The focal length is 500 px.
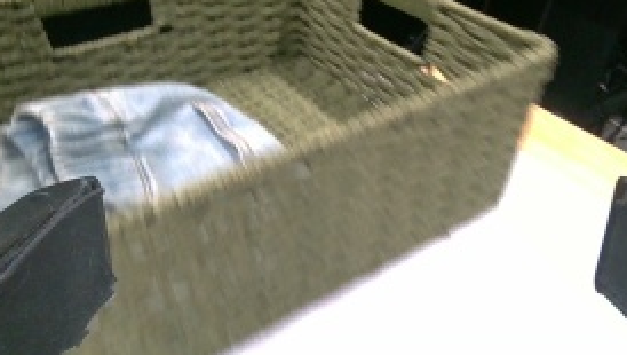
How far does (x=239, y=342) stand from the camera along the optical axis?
26.4cm

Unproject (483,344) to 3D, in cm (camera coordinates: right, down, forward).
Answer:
(9.2, 9.1, 26.9)

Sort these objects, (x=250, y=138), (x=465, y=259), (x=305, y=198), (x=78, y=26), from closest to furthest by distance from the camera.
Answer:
(x=305, y=198), (x=465, y=259), (x=250, y=138), (x=78, y=26)

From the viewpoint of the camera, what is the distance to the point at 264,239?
227 mm

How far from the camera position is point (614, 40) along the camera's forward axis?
1.288 metres

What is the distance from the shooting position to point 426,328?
0.906 ft

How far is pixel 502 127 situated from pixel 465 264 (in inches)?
3.44

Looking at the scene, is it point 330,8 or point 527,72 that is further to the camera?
point 330,8

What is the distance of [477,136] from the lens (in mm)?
283

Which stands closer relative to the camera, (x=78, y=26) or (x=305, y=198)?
(x=305, y=198)

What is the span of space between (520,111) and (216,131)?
0.195m

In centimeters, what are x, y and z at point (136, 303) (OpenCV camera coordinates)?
(-7.2, 5.2, 20.3)

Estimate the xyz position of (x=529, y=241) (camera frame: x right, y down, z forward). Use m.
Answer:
(0.141, 0.042, 0.325)

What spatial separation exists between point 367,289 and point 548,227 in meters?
0.136

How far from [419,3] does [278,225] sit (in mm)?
205

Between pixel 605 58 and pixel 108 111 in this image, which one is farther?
pixel 605 58

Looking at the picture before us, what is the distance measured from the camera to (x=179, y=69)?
0.434 metres

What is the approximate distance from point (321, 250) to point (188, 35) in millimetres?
252

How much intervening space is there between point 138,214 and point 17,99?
0.269 m

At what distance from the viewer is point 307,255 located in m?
0.254

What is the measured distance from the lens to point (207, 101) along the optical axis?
1.184 feet

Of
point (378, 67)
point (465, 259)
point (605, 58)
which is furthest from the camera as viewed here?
point (605, 58)

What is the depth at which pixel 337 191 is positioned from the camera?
23.7 centimetres
